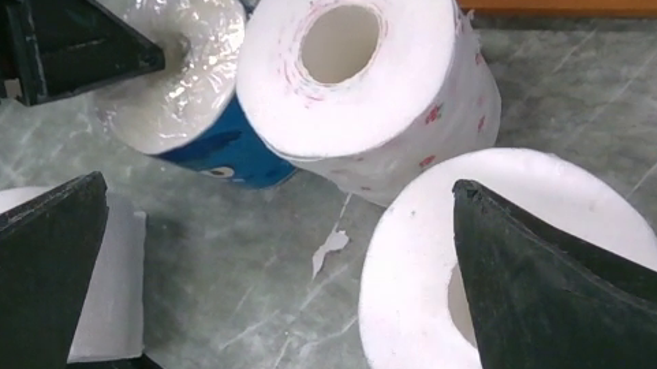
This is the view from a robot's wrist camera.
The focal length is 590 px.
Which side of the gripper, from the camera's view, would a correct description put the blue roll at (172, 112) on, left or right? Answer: left
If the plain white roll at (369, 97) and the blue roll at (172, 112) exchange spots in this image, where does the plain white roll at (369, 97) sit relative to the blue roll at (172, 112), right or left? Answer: left
